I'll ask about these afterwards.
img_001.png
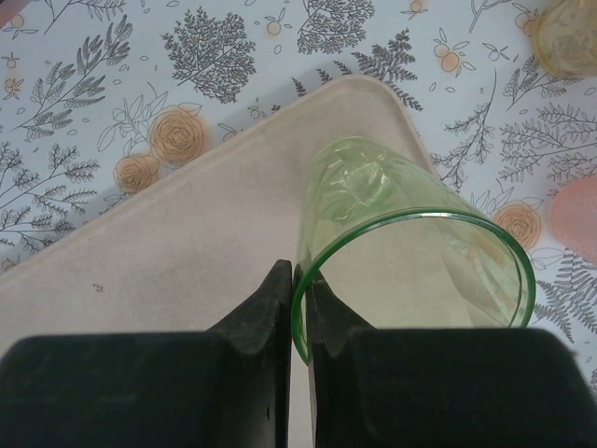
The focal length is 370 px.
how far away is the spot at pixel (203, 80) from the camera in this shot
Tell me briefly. Approximately 249 mm.
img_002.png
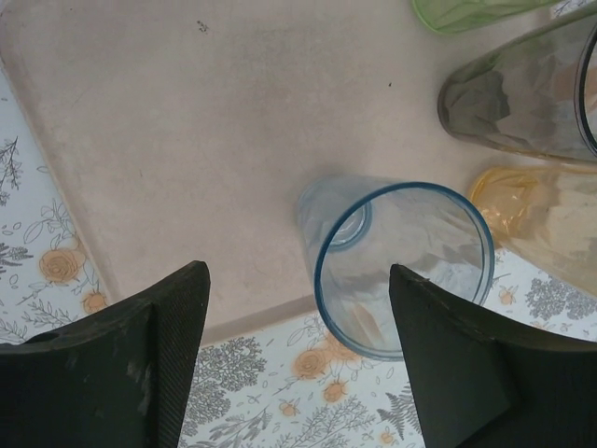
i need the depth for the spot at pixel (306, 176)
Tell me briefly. 284 mm, roughly.
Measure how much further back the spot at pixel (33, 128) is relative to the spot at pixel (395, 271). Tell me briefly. It's 108 mm farther away.
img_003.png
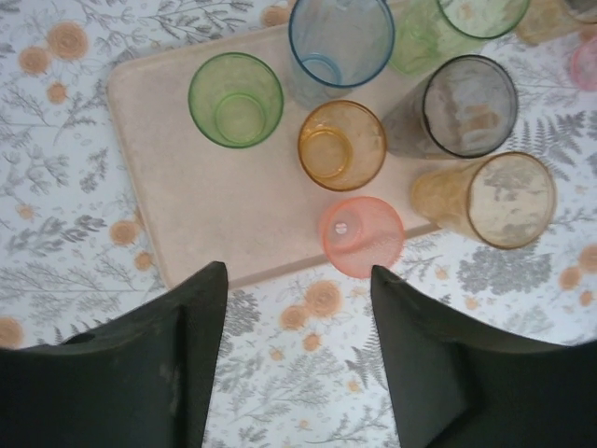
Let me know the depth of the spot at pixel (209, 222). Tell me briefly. Roughly 418 mm.
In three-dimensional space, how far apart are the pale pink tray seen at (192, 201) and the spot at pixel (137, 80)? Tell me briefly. 142 mm
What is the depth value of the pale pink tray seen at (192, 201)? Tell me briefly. Roughly 414 mm.
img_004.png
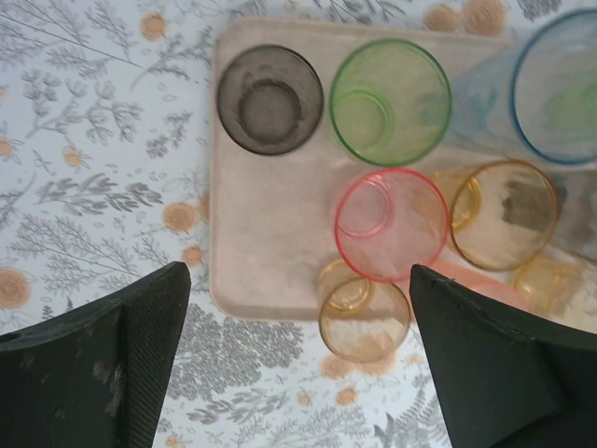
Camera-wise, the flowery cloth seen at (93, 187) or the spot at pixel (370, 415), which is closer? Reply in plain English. The flowery cloth seen at (93, 187), by the look of it.
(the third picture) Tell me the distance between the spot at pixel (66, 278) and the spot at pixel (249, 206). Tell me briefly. Just about 222 mm.
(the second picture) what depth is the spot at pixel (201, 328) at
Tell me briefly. 139 mm or so.
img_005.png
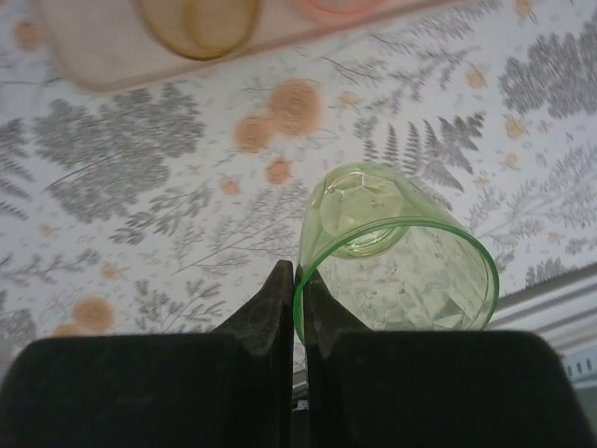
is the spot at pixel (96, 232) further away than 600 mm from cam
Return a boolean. false
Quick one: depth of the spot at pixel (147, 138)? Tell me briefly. It's 310 mm away.
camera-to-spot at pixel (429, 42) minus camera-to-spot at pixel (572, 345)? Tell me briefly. My estimate is -107 mm.
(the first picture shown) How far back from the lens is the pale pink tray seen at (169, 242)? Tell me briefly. Close to 265 mm.
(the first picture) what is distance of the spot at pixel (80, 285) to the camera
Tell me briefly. I'd estimate 270 mm.
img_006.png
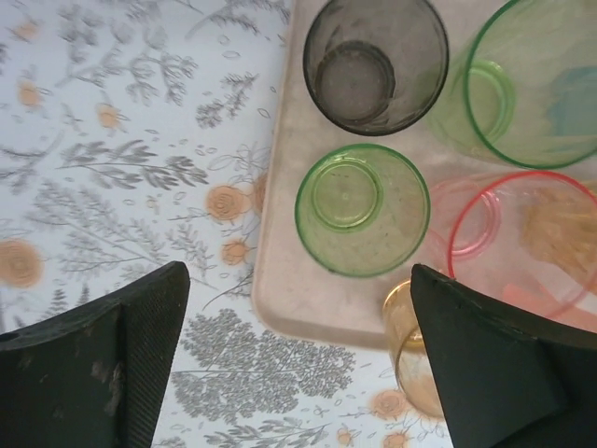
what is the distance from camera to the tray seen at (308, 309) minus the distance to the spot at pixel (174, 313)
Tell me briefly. The gap is 160 mm.
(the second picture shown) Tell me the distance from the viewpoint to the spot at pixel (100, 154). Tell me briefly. Approximately 259 mm.
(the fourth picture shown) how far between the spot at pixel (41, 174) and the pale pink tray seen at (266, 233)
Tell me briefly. That's roughly 208 mm.
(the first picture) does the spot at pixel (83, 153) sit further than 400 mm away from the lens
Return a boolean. false
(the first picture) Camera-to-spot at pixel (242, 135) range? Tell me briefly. It's roughly 251 mm from the lens.
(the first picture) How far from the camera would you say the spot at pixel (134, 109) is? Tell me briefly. Looks like 252 mm.
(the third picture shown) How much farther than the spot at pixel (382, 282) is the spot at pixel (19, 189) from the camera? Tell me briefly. About 269 mm further away.
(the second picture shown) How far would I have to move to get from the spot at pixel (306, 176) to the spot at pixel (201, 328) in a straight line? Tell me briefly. Straight line: 170 mm.
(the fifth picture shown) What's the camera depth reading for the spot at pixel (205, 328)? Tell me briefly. It's roughly 376 mm from the lens.
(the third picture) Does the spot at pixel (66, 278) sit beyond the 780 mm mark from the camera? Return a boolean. false
